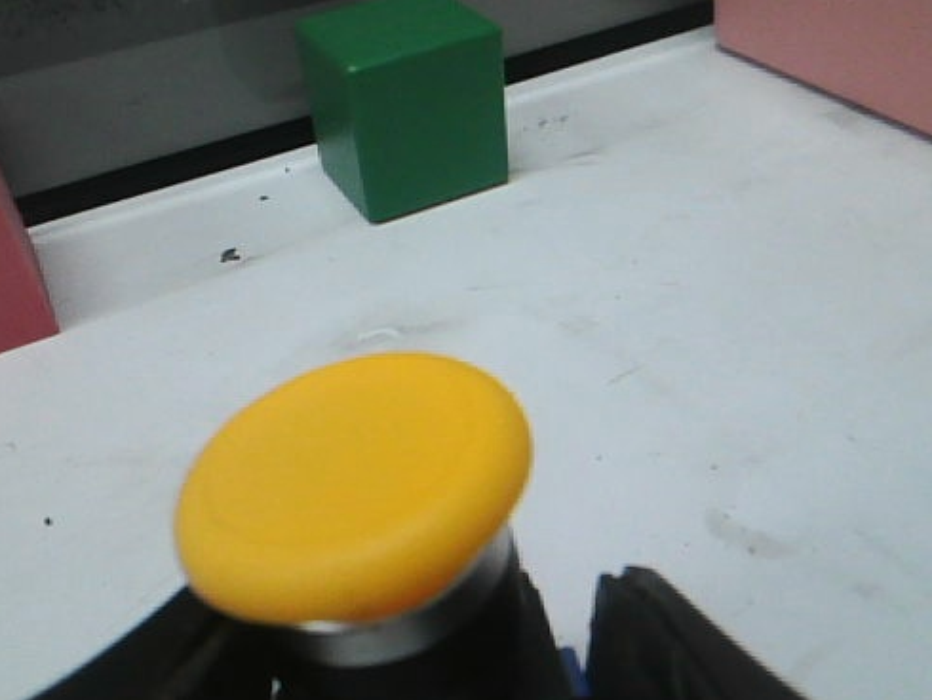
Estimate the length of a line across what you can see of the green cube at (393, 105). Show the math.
Real size ≈ 6.1 cm
Opposite edges: (315, 121), (502, 85)
Size in pixels = √((502 − 315)² + (121 − 85)²) = 190 px
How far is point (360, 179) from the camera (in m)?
0.278
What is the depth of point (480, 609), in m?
0.099
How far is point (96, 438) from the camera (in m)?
0.222
